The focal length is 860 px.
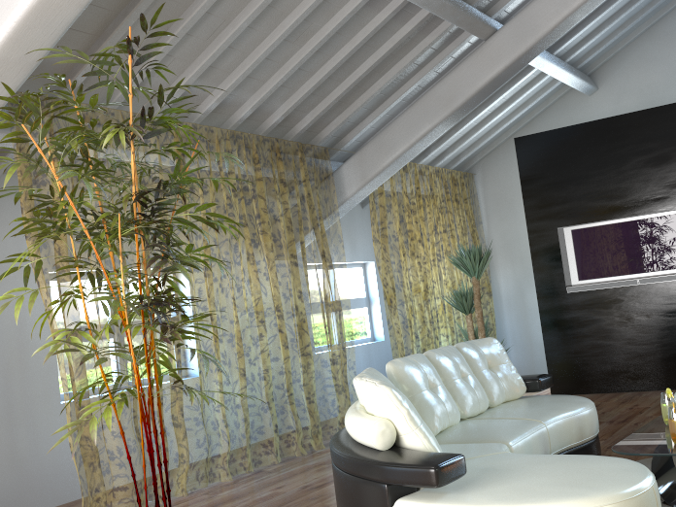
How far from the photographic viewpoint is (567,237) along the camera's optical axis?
27.8ft

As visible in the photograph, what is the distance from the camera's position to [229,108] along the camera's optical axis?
661 cm

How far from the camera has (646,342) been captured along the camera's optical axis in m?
8.17

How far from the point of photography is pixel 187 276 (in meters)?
3.64

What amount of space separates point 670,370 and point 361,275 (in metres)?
3.56

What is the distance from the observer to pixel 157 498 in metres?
3.90

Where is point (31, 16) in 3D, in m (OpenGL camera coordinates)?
(-1.38, 1.07, -3.81)

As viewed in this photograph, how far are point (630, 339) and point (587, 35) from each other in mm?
3220

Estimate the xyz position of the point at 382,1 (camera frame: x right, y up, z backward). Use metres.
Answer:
(0.33, 1.88, -6.41)

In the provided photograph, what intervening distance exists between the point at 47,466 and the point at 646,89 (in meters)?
7.46

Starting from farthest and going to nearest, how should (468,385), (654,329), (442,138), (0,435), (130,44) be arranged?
(442,138)
(654,329)
(0,435)
(468,385)
(130,44)

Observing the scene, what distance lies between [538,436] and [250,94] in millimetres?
3440

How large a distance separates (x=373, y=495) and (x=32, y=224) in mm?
1784

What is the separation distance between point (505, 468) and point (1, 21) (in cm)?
293

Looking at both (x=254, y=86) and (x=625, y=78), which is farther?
(x=625, y=78)

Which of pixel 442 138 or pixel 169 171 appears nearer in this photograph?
pixel 442 138

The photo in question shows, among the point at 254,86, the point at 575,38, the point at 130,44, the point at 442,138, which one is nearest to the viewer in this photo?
the point at 130,44

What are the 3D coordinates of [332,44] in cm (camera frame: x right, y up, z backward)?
(-4, 160, -657)

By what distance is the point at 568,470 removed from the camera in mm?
3346

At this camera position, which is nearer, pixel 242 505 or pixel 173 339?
pixel 173 339

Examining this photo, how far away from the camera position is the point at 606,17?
29.4 ft

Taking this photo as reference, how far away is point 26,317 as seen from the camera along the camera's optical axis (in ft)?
19.1

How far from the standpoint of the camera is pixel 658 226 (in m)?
8.05
